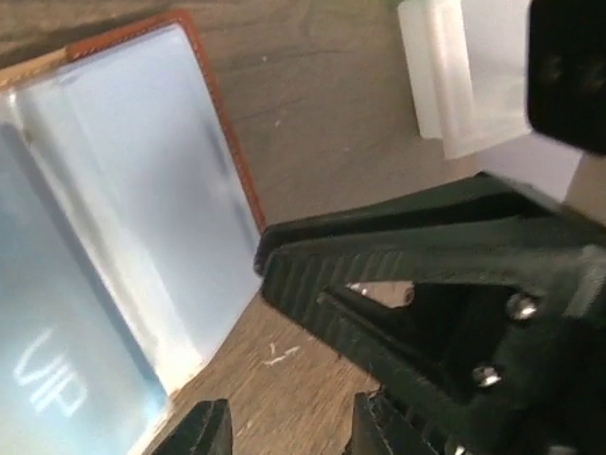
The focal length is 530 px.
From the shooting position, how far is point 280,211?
234mm

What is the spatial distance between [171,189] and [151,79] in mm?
33

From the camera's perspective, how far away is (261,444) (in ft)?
0.695

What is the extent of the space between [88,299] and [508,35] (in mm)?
471

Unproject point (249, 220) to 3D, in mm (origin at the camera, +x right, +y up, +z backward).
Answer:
(-20, 2, -200)

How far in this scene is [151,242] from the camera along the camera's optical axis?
0.150 metres

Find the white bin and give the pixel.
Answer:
[468, 57]

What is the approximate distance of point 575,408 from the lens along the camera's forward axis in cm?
13.6

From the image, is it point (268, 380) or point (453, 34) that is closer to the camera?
point (268, 380)

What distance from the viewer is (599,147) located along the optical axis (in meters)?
0.140

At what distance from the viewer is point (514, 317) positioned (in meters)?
0.134

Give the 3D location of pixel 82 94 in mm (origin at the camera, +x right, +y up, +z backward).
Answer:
(-56, 33, -132)

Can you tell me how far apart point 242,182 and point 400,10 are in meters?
0.239

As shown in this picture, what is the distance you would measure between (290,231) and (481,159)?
0.569 m

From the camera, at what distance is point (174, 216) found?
0.523 ft

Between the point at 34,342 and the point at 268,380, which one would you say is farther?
the point at 268,380

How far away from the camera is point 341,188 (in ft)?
0.951

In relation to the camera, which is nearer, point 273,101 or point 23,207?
point 23,207
